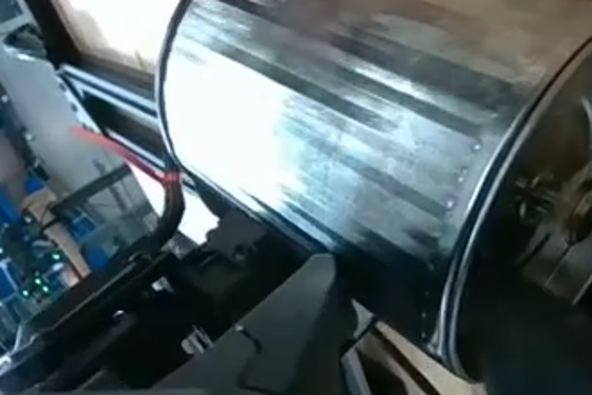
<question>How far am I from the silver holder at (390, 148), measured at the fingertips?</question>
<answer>32 mm</answer>
